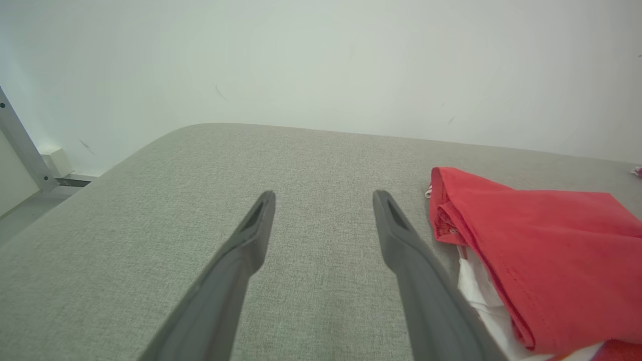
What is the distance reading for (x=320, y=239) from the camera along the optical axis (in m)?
0.229

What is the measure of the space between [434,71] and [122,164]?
64.0 cm

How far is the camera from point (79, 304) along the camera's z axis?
17.7 centimetres

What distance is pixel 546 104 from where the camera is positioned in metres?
0.564

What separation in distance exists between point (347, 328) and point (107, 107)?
84.2cm

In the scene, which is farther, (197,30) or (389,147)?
(197,30)

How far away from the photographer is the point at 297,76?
1.903 feet

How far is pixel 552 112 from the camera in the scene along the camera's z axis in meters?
0.571

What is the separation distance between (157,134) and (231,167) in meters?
0.514

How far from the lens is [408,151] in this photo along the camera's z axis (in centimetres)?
39.7

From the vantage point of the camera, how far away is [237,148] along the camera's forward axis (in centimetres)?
37.5

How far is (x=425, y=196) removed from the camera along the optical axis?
285 millimetres

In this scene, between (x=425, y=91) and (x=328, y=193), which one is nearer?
(x=328, y=193)

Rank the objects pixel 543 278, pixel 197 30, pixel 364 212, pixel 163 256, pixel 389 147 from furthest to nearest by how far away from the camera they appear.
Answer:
pixel 197 30
pixel 389 147
pixel 364 212
pixel 163 256
pixel 543 278

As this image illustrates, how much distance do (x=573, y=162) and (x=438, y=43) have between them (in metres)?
0.354

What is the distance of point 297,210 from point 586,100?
0.769m

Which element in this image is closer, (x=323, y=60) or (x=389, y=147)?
(x=389, y=147)

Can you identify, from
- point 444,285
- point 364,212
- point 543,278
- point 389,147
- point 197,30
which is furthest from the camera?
point 197,30

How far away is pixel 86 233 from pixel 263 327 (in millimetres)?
210

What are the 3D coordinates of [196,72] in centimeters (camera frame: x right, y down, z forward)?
(-30.5, -29.4, 58.5)

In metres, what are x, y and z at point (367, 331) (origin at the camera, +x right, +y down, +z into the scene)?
(0.034, 0.100, 0.172)

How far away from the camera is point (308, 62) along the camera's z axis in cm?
56.3

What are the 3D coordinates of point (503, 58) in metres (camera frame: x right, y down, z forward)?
(0.412, -0.301, 0.524)
